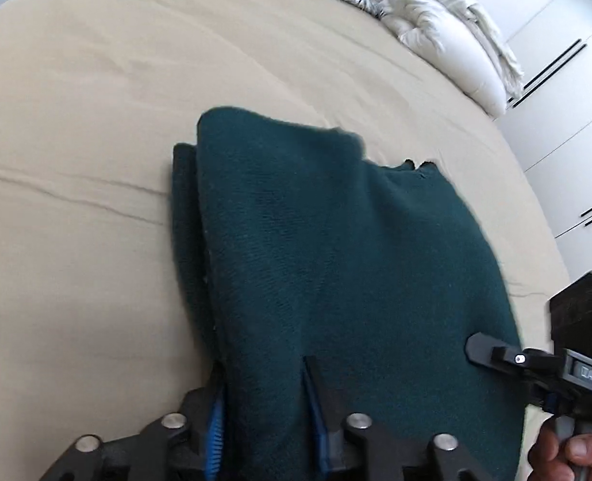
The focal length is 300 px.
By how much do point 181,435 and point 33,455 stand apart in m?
0.08

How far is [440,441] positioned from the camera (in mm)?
67

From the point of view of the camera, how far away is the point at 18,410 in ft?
0.22

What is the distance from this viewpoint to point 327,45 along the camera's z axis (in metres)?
0.40

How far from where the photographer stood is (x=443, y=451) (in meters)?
0.06

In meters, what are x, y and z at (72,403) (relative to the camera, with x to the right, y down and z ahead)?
(-0.093, 0.065, 0.082)

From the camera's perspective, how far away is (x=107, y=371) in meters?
0.10

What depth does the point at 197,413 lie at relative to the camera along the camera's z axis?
8.0 centimetres

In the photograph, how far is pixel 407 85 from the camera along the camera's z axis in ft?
1.66

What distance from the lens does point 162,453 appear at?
5.9cm

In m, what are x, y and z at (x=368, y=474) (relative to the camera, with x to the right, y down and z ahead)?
(0.021, 0.057, 0.056)

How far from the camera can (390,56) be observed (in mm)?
615

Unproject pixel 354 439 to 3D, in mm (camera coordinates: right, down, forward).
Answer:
(20, 59, 73)
